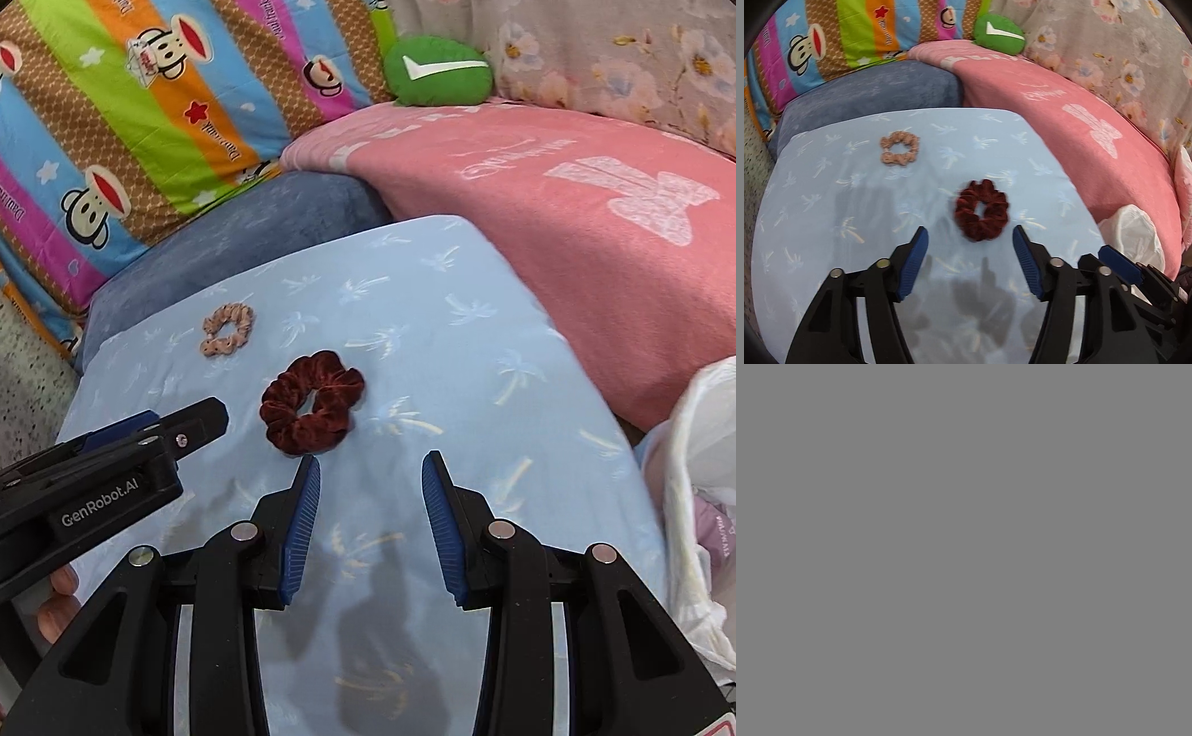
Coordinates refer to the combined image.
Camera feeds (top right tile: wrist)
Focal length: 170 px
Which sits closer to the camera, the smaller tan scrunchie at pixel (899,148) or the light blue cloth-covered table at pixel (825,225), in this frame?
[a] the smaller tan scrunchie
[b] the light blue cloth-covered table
[b]
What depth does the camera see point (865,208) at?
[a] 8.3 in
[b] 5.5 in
[a]
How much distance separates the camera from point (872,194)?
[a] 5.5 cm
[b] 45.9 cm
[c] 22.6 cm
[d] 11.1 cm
[c]
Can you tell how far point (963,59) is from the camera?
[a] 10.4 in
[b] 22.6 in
[b]
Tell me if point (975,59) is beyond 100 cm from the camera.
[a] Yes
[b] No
[b]
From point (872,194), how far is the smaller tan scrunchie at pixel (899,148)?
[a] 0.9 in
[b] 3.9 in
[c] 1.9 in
[b]
